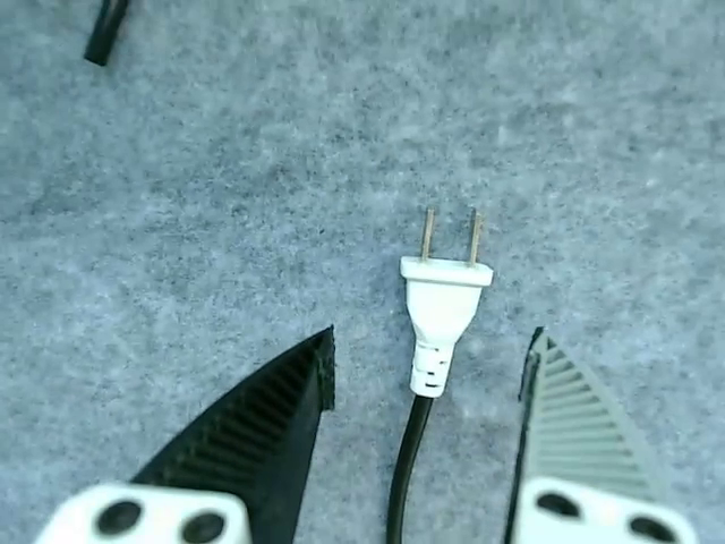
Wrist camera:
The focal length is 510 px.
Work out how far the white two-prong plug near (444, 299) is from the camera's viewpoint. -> 5.3 inches
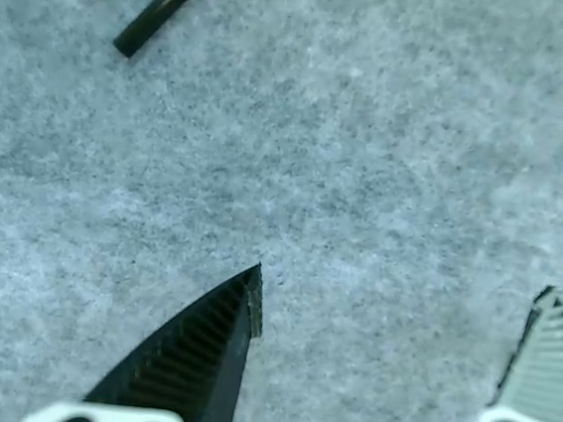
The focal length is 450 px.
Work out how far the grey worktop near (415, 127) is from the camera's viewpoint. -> 4.5 inches
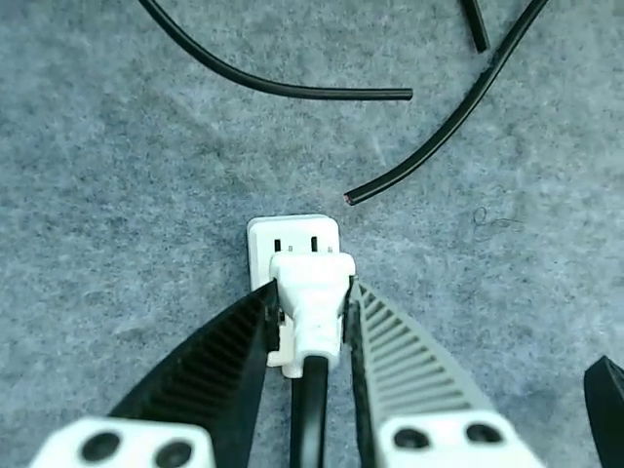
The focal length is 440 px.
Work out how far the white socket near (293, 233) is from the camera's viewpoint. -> 5.7 inches
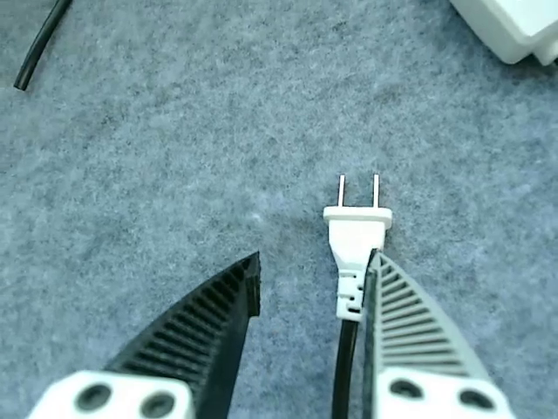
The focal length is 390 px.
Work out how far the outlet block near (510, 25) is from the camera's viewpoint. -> 5.2 inches
